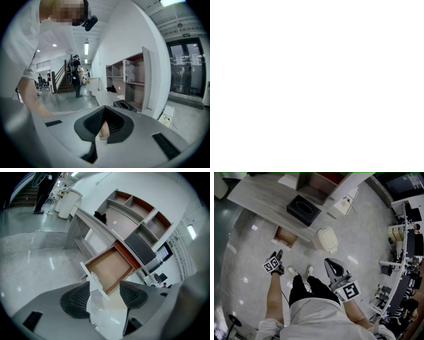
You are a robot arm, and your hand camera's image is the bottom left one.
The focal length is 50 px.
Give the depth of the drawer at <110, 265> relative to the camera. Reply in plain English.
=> From the viewpoint of this photo, the drawer at <110, 265> is 0.314 m away.
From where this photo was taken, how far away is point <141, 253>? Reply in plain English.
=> Point <141, 253> lies at roughly 0.274 m from the camera.
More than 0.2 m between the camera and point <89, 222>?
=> Yes
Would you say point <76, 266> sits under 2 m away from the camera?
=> Yes
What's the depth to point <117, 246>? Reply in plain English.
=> The range from the camera to point <117, 246> is 0.285 m.
